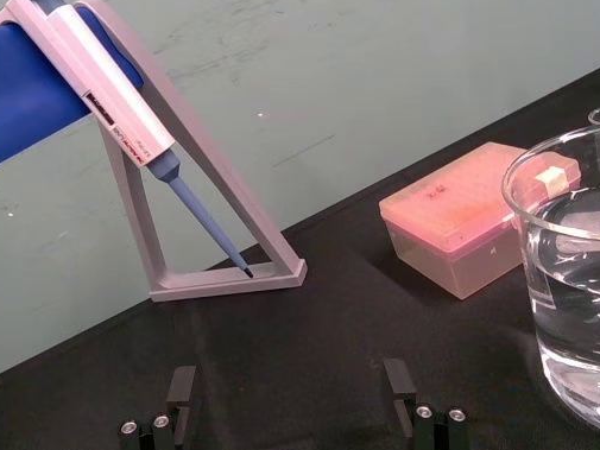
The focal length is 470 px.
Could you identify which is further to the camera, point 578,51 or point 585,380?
point 578,51

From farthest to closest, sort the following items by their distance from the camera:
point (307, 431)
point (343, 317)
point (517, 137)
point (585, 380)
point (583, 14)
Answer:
point (583, 14) → point (517, 137) → point (343, 317) → point (307, 431) → point (585, 380)

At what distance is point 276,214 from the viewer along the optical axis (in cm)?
78.4

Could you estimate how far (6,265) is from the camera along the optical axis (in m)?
0.65

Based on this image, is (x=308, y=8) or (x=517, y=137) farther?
(x=308, y=8)

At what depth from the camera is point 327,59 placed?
708 mm

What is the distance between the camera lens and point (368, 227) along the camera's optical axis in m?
0.43

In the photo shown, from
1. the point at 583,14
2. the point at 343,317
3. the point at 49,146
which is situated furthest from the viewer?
the point at 583,14

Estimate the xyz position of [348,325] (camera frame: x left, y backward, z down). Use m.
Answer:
(-0.034, -0.341, 0.071)

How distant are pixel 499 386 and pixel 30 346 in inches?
27.91

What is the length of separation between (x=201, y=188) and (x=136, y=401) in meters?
0.40

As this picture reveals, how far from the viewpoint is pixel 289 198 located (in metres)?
0.78

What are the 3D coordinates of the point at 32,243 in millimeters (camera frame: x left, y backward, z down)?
(384, -655, 28)

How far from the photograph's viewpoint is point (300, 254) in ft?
1.42

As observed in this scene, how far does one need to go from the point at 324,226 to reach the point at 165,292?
16.2 cm

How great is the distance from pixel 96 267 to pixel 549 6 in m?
0.88

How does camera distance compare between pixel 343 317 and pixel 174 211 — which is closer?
pixel 343 317

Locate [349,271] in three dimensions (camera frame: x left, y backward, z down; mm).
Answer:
(-40, -391, 38)

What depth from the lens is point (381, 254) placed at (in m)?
0.39

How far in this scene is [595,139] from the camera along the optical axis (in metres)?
0.21

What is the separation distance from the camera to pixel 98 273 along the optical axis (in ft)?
2.34

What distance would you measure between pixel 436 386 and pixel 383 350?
0.142ft
